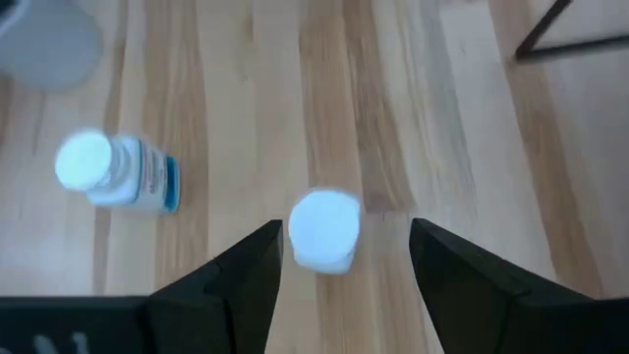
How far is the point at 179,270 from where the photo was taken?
0.846ft

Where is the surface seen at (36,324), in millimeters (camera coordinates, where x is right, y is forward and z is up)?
(-33, 37, -17)

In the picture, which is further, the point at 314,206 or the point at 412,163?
the point at 412,163

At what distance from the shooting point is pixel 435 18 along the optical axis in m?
0.282

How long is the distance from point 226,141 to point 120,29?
0.582 ft

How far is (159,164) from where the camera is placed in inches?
9.37

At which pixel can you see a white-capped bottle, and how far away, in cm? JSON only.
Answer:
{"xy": [324, 229], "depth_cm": 16.7}

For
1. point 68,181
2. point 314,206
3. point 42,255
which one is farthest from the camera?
point 42,255

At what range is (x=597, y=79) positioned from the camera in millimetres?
252

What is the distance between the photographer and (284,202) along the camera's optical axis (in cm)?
26.0

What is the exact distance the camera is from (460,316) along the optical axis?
75 millimetres

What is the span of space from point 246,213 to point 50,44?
0.234m

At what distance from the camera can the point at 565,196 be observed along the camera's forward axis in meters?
0.235

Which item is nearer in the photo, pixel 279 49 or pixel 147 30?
pixel 279 49

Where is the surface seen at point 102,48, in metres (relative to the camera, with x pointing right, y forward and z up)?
(-0.217, 0.320, 0.132)

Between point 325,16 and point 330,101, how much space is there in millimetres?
87

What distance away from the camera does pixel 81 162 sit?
0.634 ft

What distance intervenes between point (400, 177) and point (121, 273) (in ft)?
0.795
